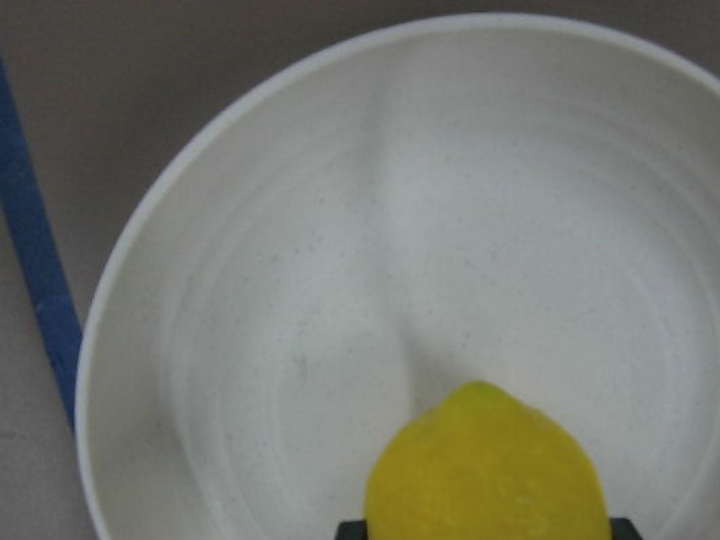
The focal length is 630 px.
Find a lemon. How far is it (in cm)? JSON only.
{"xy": [490, 535], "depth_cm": 12.7}
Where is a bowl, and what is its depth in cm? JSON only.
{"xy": [532, 204], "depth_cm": 16.5}
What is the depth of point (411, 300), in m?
0.168
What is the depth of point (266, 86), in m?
0.130
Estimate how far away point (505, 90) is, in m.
0.150
